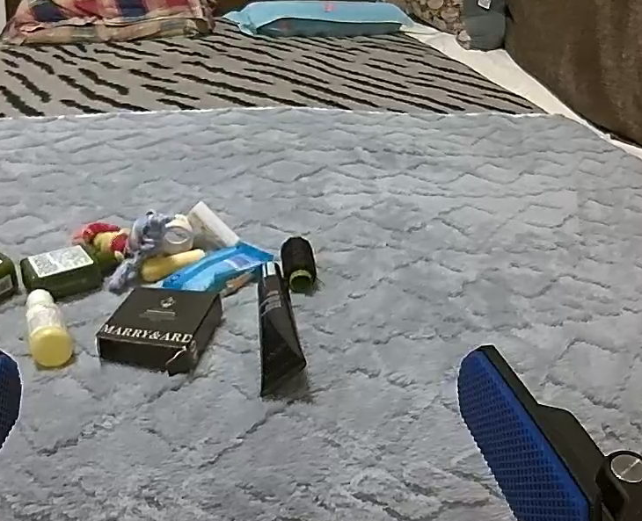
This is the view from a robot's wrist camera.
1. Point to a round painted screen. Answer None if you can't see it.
None
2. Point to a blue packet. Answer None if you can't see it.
x=218, y=267
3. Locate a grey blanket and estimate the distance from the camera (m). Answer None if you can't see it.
x=412, y=243, 0.518 m
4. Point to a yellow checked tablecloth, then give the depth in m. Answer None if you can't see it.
None
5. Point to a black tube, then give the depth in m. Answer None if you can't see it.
x=280, y=331, 0.359 m
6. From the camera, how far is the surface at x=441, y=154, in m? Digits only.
0.745
